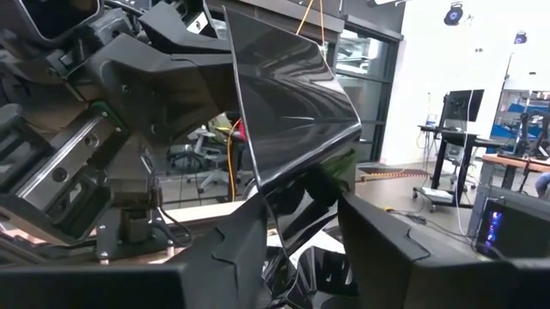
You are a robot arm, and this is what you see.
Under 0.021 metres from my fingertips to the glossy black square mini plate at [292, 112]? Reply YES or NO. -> NO
